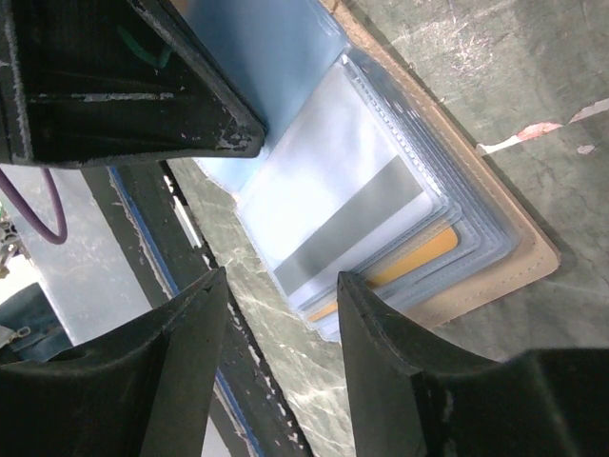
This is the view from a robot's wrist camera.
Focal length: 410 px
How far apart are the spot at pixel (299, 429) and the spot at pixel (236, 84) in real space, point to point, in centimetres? 21.1 centimetres.
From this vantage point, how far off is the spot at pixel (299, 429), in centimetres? 26.2 centimetres.
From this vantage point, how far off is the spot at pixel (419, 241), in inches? 4.8 inches.
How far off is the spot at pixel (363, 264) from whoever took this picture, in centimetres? 14.0 centimetres.
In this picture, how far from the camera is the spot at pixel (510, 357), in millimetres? 141 millimetres.
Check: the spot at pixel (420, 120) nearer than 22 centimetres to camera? Yes.
